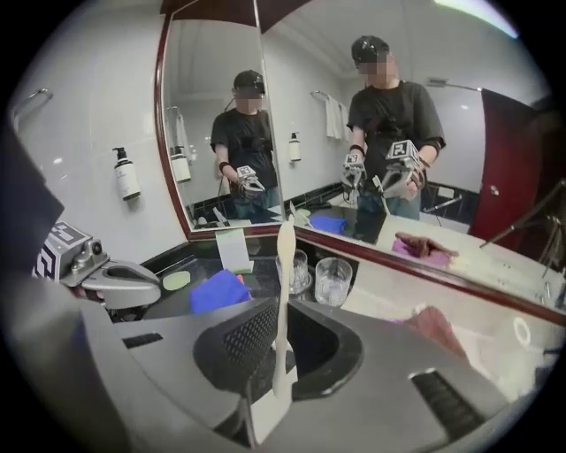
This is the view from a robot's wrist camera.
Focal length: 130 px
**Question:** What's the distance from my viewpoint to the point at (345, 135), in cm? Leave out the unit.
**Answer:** 104.8

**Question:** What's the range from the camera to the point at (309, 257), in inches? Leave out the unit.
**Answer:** 15.2

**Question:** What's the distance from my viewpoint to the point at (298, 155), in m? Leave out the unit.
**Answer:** 0.699

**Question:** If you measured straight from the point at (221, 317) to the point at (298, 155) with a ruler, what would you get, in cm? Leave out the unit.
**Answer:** 79.9

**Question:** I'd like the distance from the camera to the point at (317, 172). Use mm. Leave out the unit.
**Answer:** 983

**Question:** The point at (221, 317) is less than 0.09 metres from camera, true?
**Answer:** Yes.

